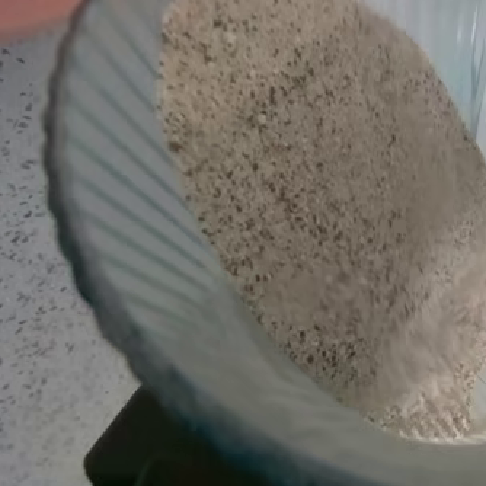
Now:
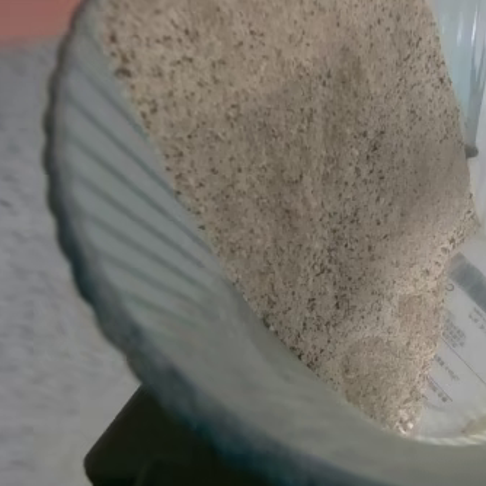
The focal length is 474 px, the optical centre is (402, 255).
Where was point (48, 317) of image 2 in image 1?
out of view
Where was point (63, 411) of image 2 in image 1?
out of view
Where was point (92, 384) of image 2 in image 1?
[30, 418]
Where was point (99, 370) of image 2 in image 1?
[40, 402]
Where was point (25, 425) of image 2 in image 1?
out of view
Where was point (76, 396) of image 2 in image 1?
[9, 432]
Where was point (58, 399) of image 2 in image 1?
out of view
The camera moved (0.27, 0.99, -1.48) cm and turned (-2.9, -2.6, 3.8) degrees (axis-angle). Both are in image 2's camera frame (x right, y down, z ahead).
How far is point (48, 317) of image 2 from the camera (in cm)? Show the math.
In image 1: out of view, so can't triangulate
Estimated depth ~ 21.4 cm
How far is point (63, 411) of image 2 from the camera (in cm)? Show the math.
In image 1: out of view, so can't triangulate
Estimated depth ~ 25.2 cm
